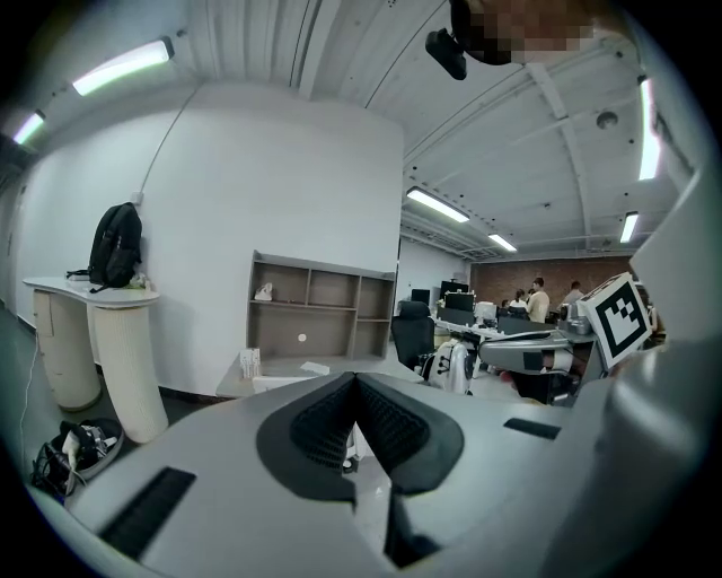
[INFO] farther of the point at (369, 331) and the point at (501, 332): the point at (501, 332)
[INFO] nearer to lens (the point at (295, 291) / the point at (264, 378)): the point at (264, 378)
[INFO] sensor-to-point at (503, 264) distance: 4.5 m
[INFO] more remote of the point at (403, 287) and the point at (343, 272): the point at (403, 287)
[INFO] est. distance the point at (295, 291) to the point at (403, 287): 3.8 m
